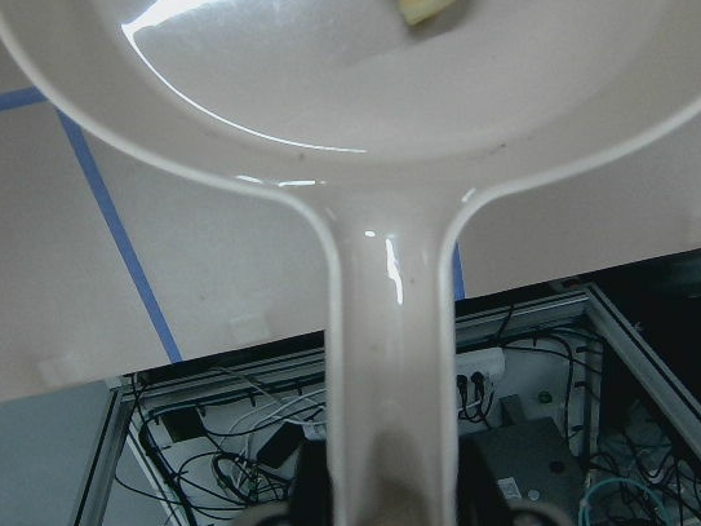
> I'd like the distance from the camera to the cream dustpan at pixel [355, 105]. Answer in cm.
I'd estimate 18.7 cm.
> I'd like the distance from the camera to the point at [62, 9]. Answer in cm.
I'd estimate 16.5 cm.
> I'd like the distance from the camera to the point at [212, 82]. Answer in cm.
I'd estimate 18.5 cm.
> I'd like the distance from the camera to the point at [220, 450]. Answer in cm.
I'd estimate 147.2 cm.
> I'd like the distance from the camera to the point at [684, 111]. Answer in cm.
I'd estimate 14.4 cm.
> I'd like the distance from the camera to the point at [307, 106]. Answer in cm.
I'd estimate 18.7 cm.
